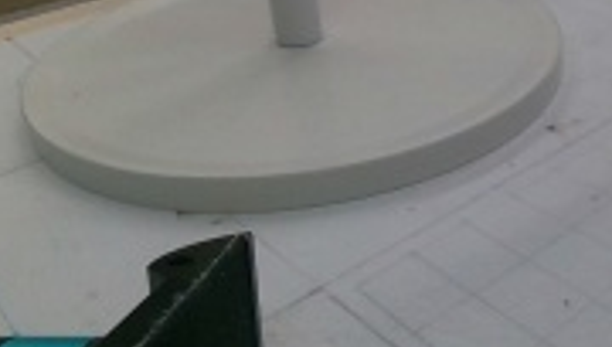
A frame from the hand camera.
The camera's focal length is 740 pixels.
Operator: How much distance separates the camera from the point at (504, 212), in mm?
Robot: 219 mm
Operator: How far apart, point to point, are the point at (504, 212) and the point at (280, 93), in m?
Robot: 0.104 m
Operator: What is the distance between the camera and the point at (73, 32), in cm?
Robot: 37.0 cm
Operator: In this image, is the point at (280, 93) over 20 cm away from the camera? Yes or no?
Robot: yes
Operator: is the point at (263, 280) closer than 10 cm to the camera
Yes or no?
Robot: no
